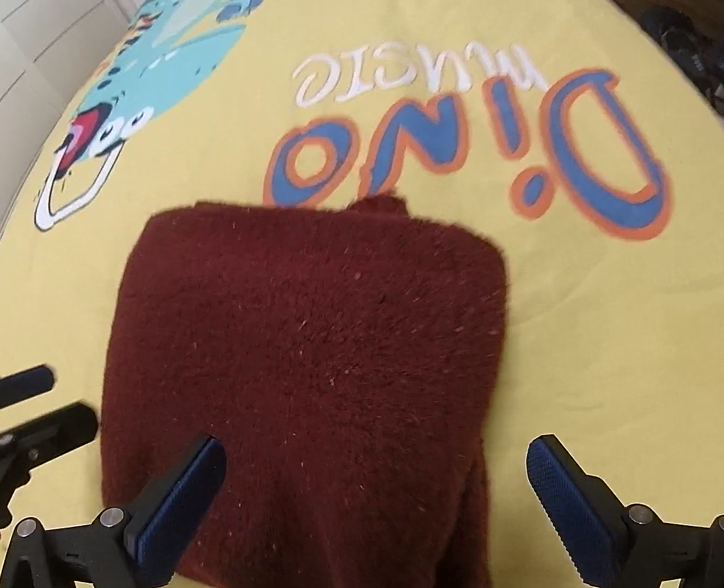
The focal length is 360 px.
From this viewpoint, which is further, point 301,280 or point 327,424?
point 301,280

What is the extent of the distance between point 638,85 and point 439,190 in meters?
0.33

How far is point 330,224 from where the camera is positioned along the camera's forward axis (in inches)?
8.03

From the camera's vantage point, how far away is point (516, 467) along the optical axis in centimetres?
17.8

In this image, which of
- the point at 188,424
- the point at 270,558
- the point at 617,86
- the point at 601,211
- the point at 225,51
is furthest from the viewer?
the point at 225,51

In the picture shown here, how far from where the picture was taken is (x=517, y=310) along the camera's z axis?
21.0 centimetres

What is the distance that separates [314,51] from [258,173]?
225mm

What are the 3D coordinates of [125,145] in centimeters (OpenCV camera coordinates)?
(-34.7, -22.7, 41.6)

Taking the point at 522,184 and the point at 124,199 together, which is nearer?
the point at 522,184

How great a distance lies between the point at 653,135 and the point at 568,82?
0.11 metres

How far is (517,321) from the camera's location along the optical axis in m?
0.21

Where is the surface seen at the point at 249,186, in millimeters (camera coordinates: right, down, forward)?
(-99, -96, 299)

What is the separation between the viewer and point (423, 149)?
272 mm

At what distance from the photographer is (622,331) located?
189 millimetres

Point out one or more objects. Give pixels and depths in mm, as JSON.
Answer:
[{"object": "yellow dinosaur-print cloth", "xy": [621, 341], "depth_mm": 187}, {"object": "dark red fuzzy garment", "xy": [316, 353], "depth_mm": 177}]

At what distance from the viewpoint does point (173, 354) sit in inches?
7.58

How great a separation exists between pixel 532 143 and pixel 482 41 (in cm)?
20.7

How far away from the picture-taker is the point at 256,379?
0.18 m
